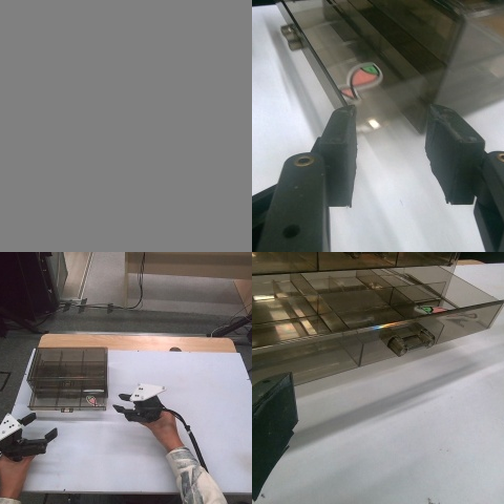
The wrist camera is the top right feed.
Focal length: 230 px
1. If I'm looking through this camera, how far away is the red-green sticker located at column 363, row 79?
7.1 inches.
2. quick q: the point at column 460, row 53 under 8 inches from the cam?
Yes.
3. Say how far the point at column 253, row 112 is from the red-green sticker located at column 363, row 79.
4.2 inches.
4. Distance from camera: which is greater, the point at column 306, row 167 or the point at column 444, row 229?
The point at column 444, row 229.
5. What depth does the camera see the point at column 253, row 112 at?
8.0 inches.
6. How much distance separates the camera from the point at column 380, row 186?
6.6 inches.
7. Camera-to-point at column 277, row 94 range?
8.8 inches.
8. depth of the point at column 265, row 147
7.1 inches.
